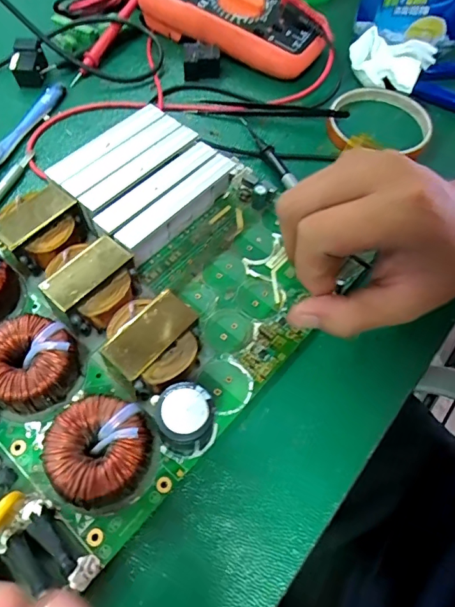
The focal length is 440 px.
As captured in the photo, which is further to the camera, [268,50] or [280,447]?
[268,50]

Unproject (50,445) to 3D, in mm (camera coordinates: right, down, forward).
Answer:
(-83, 67, 210)

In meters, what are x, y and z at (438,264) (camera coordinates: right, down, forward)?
(0.094, -0.017, 0.200)

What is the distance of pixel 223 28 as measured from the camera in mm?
383

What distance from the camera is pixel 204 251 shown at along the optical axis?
0.301 m

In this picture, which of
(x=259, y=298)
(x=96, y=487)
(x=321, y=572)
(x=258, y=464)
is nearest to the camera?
(x=96, y=487)

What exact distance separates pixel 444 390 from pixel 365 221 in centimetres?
34.6

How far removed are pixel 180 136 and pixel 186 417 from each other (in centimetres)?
20.2

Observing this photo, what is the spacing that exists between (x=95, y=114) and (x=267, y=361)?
0.259 metres

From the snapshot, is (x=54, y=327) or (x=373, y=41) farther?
(x=373, y=41)

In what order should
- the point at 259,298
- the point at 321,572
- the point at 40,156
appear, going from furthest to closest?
1. the point at 321,572
2. the point at 40,156
3. the point at 259,298

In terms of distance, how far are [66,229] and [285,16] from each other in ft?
0.899

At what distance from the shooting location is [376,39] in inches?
15.41

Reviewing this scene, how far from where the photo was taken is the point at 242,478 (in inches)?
9.29

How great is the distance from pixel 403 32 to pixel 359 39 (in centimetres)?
4.0

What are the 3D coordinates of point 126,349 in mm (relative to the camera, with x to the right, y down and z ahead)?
(-52, 23, 228)

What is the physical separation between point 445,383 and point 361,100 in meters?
0.290

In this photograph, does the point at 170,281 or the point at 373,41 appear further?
the point at 373,41

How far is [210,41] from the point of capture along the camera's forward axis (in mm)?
400

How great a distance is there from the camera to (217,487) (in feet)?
0.762

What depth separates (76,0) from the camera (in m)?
0.429

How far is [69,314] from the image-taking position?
0.245m

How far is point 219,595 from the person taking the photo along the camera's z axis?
213 millimetres
